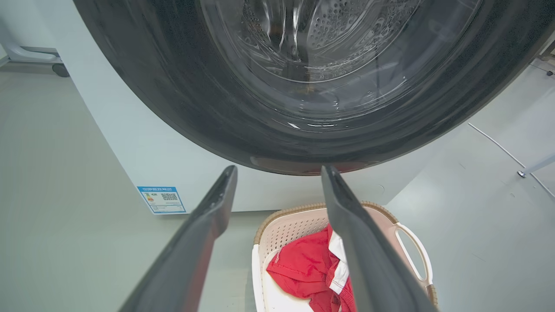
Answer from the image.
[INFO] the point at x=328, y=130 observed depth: 0.327 m
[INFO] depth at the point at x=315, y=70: 0.300 m
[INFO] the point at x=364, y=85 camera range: 0.310 m
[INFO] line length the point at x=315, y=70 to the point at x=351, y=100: 0.071 m
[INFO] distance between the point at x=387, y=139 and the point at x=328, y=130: 0.095 m
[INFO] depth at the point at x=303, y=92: 0.306 m
